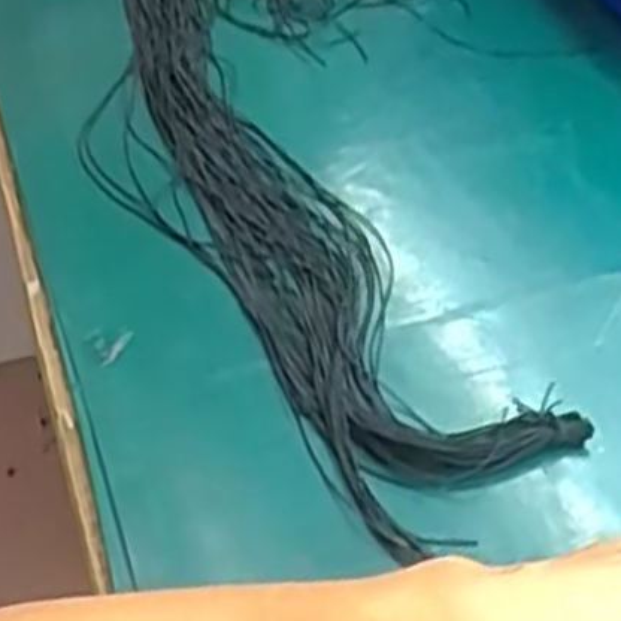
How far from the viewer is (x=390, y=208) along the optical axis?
2.179 feet

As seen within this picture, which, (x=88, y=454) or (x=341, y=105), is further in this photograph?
(x=341, y=105)

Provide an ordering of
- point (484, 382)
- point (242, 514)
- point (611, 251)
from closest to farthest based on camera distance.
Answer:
point (242, 514) → point (484, 382) → point (611, 251)

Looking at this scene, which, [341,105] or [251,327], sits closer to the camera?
[251,327]

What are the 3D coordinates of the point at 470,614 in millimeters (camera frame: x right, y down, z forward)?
(49, 93, 358)

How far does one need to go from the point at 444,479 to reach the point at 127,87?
381 mm

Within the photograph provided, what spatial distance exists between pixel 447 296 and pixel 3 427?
105.4 centimetres

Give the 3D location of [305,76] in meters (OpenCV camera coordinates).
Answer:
(-0.004, -0.162, 0.780)

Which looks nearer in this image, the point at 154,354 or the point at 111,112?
the point at 154,354

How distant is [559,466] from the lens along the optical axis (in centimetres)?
53.7

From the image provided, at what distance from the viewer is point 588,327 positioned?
60.6 centimetres

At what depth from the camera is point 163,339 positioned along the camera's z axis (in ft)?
2.002

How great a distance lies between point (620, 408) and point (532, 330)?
63 mm

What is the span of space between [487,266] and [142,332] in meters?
0.194

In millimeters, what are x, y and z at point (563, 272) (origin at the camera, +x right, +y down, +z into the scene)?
(141, -21, 636)

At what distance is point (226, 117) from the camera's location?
0.736 meters

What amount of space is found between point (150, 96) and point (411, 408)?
0.324m

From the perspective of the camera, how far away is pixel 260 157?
28.02 inches

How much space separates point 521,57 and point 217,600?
1.761ft

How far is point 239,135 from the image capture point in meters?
0.727

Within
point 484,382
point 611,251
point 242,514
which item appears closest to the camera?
point 242,514

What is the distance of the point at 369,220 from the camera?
0.656 metres

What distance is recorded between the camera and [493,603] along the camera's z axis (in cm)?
36.1
